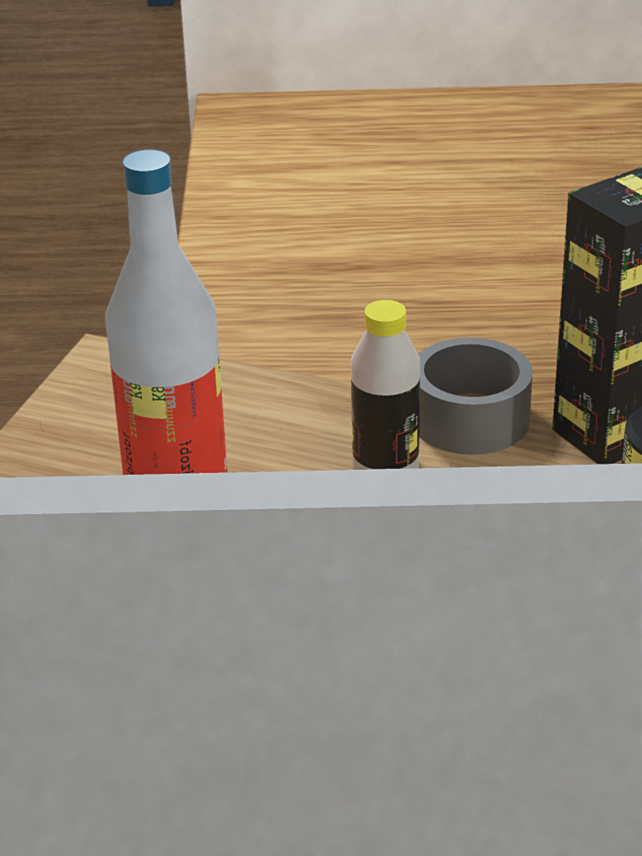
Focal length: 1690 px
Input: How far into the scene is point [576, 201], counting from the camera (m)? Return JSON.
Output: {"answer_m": 1.23}
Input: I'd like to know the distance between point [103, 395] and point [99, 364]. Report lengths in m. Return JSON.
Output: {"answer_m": 0.05}
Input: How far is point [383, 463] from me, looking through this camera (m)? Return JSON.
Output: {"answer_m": 1.29}
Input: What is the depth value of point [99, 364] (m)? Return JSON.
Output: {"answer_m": 1.45}
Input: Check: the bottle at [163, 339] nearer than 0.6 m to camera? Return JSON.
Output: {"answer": false}
